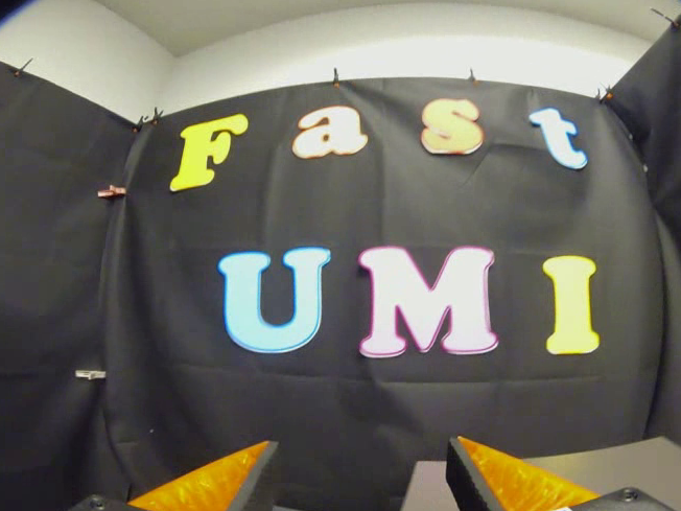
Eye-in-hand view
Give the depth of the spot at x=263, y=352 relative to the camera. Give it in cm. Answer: 86.5 centimeters
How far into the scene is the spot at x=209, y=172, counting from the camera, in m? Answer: 1.088 meters
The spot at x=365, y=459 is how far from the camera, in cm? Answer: 72.0 centimeters
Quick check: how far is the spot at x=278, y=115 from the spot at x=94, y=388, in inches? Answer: 49.3 inches
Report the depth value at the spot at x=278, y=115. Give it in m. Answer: 1.120 meters
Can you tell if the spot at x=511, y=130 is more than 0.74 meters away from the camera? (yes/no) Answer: yes
